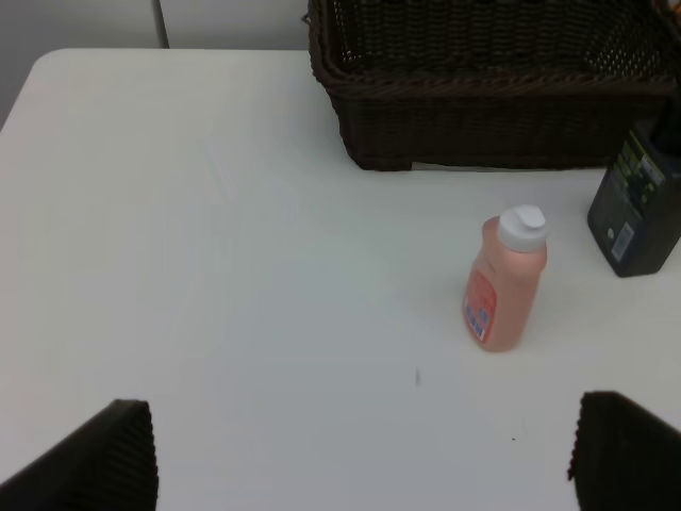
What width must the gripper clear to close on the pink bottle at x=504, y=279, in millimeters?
approximately 46 millimetres
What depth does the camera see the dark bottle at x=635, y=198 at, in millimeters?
approximately 449 millimetres
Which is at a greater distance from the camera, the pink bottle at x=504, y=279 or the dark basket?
the dark basket
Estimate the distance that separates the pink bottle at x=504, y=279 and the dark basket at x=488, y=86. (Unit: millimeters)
approximately 158 millimetres
